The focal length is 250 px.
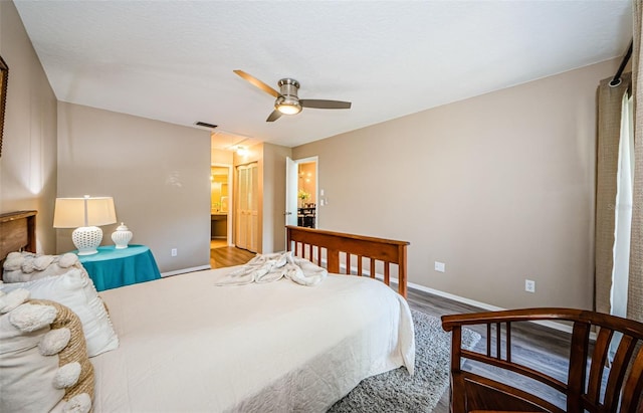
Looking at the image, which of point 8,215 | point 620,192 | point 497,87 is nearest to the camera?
point 8,215

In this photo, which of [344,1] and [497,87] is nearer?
[344,1]

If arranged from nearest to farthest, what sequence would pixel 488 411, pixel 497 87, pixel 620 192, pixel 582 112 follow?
pixel 488 411 → pixel 620 192 → pixel 582 112 → pixel 497 87

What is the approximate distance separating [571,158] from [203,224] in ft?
15.8

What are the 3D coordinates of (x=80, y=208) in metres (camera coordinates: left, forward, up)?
(2.18, 2.23, -0.02)

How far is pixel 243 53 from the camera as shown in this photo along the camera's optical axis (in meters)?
2.01

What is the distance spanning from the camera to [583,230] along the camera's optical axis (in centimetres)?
222

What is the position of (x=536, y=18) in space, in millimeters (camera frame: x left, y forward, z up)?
(-1440, 1652, 1262)

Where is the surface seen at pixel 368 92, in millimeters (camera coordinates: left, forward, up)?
(-525, 2764, 1275)

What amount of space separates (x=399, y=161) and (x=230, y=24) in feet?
8.73

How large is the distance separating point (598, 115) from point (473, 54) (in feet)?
3.91

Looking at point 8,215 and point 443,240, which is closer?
point 8,215

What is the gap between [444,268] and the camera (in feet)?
10.2

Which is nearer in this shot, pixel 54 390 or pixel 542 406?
pixel 54 390

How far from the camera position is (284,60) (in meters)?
2.11

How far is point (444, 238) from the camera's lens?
123 inches

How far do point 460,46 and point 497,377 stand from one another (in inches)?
96.7

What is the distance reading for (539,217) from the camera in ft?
8.05

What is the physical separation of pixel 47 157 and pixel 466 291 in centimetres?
476

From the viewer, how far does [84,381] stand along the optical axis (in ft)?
2.48

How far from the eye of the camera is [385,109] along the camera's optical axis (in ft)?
10.6

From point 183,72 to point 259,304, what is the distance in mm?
2279

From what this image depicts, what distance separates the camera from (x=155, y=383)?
2.73 feet
